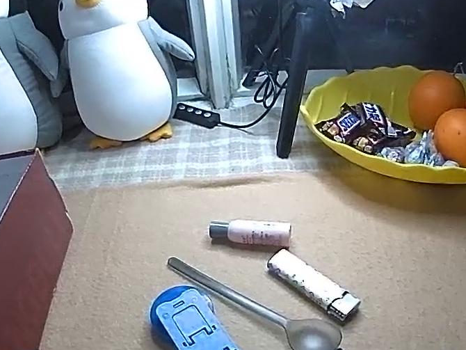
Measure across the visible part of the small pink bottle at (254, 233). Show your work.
Physical size ≈ 7.3 cm
Edge pixels: (208, 230), (291, 236)
Apparent size = √((291 - 208)² + (236 - 230)²) = 83 px
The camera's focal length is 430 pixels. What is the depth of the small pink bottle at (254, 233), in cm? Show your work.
Depth = focal length · physical size / apparent size = 430 · 7.3 / 83 = 37.8 cm
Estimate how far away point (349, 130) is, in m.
0.45
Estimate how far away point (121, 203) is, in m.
0.44
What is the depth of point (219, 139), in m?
0.50
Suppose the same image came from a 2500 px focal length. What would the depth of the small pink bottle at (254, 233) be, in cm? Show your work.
Depth = focal length · physical size / apparent size = 2500 · 7.3 / 83 = 219.9 cm
